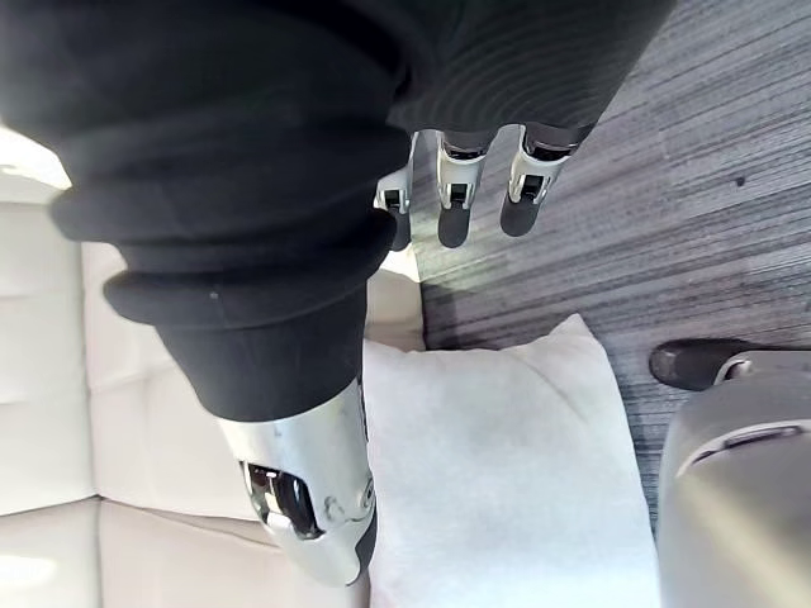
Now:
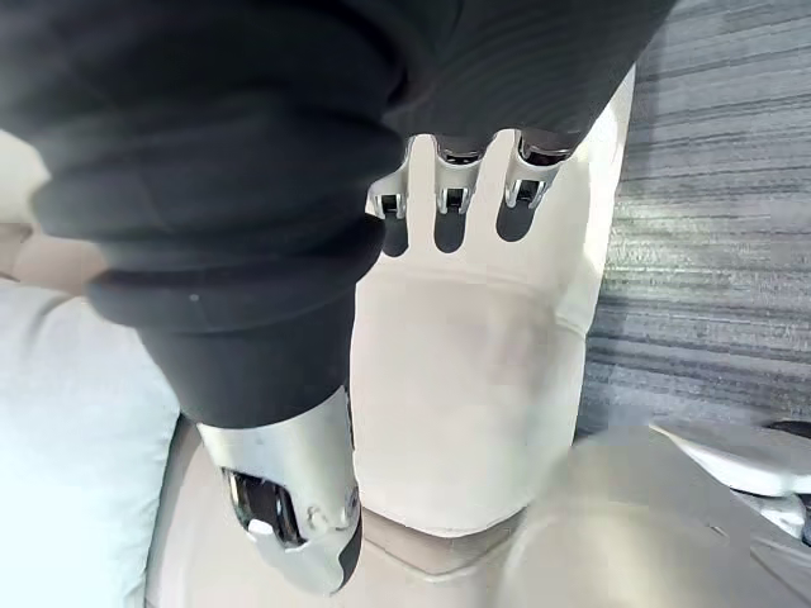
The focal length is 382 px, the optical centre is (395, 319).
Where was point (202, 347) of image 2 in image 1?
on the gripper
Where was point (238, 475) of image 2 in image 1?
on the gripper
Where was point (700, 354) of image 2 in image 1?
[506, 323]
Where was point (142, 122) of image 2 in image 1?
on the gripper
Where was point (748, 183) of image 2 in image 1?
[497, 184]
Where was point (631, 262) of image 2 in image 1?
[444, 269]
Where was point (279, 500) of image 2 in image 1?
on the gripper
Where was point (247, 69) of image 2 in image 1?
on the gripper
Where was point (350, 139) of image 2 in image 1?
on the gripper
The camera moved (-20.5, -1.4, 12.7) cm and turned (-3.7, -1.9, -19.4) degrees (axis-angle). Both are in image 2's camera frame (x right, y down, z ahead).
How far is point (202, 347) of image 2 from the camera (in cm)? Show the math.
Match in image 1: it moves with the camera, so can't triangulate
Estimated depth ≈ 6.0 cm
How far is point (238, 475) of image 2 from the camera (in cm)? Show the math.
Match in image 1: it moves with the camera, so can't triangulate
Estimated depth ≈ 7.2 cm
